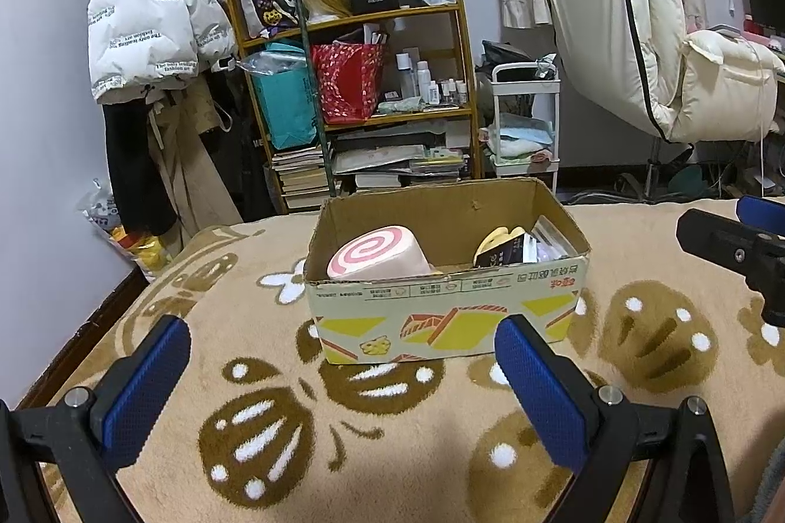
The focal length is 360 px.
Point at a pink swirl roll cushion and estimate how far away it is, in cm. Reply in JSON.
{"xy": [378, 250], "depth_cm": 29.0}
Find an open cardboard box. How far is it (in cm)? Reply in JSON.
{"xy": [441, 311], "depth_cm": 28.0}
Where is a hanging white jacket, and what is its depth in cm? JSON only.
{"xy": [153, 5], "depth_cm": 71.5}
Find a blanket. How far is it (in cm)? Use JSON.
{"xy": [348, 476], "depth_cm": 23.0}
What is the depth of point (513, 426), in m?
0.237
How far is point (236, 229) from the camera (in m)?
0.651
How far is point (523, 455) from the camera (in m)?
0.212
